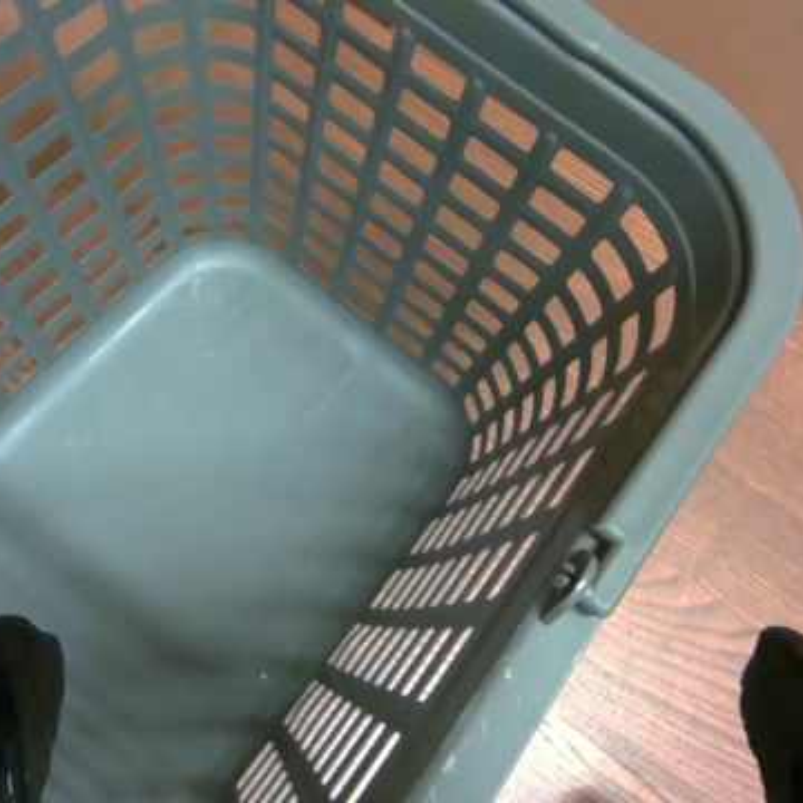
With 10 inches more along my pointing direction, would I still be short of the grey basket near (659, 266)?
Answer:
nope
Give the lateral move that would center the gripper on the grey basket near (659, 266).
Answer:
For the grey basket near (659, 266): 3.9 inches to the right.
